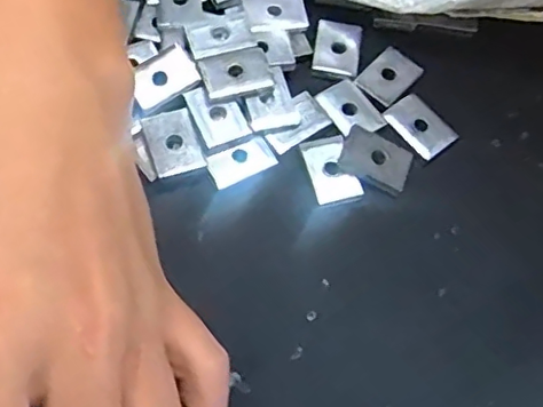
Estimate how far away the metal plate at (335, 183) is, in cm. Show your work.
Edges: (320, 139), (341, 202)
Real size ≈ 2.7 cm
Apparent size = √((341 − 320)² + (202 − 139)²) = 66 px
Focal length ≈ 640 px
Distance = focal length × real size ÷ apparent size = 640 × 2.7 ÷ 66 = 26.2 cm
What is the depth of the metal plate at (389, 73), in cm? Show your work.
Edges: (407, 57), (369, 95)
Real size ≈ 2.4 cm
Apparent size = √((407 − 369)² + (95 − 57)²) = 54 px
Distance = focal length × real size ÷ apparent size = 640 × 2.4 ÷ 54 = 28.4 cm
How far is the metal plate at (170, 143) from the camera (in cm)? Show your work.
Edges: (160, 112), (181, 173)
Real size ≈ 2.5 cm
Apparent size = √((181 − 160)² + (173 − 112)²) = 65 px
Distance = focal length × real size ÷ apparent size = 640 × 2.5 ÷ 65 = 24.6 cm
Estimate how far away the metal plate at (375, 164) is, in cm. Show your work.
Edges: (342, 146), (408, 173)
Real size ≈ 2.9 cm
Apparent size = √((408 − 342)² + (173 − 146)²) = 71 px
Distance = focal length × real size ÷ apparent size = 640 × 2.9 ÷ 71 = 26.1 cm
